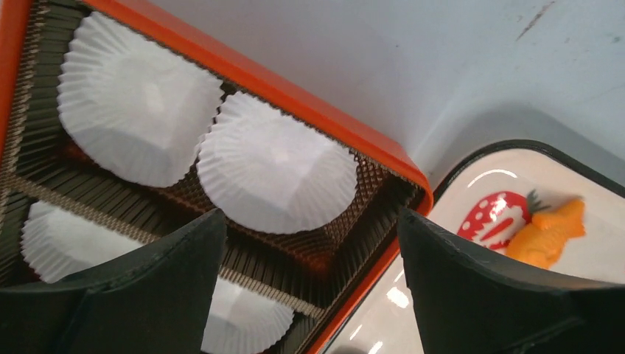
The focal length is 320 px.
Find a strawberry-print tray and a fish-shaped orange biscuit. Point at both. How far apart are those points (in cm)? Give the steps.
Strawberry-print tray: pixel (519, 178), depth ≈ 20.3 cm
Fish-shaped orange biscuit: pixel (536, 243), depth ≈ 20.6 cm
Gap across the image ≈ 4.5 cm
Depth gap = 20.6 − 20.3 = 0.3 cm
Distance = √(gap across the image² + depth gap²) = √(4.5² + 0.3²) = 4.5 cm
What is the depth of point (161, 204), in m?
0.205
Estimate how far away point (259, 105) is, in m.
0.192
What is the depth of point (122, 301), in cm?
6.9
